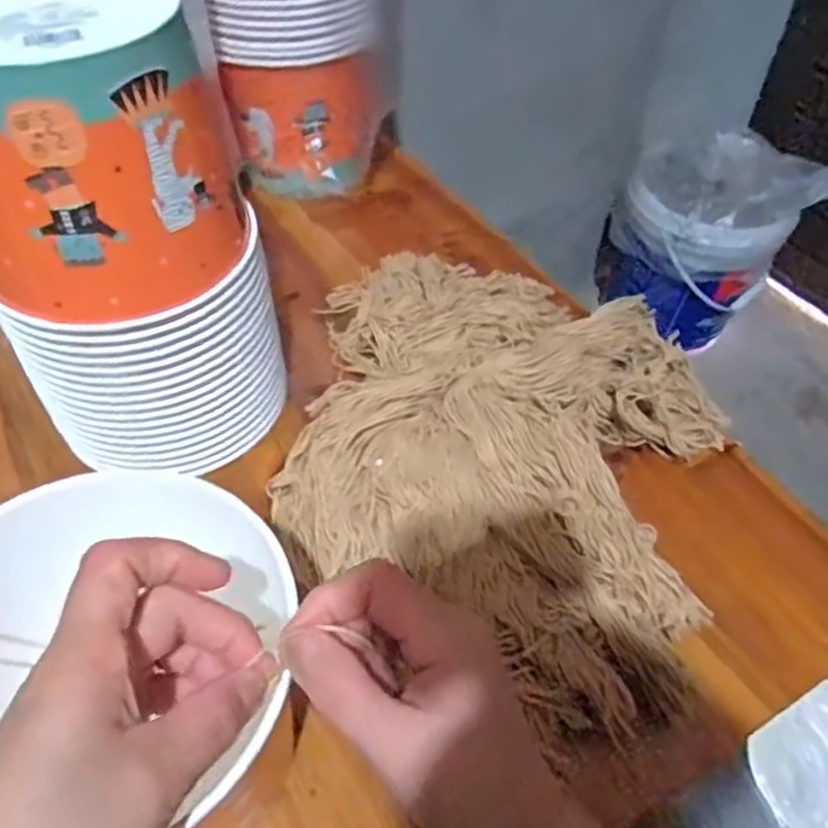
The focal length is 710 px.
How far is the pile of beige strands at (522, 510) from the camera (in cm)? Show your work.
Edge pixels: (549, 287), (549, 759)
Real size ≈ 32.2 cm
Size in the image = 759 - 287 = 472 px
Distance from the camera = focal length · real size / size in the image = 710 · 32.2 / 472 = 48.4 cm
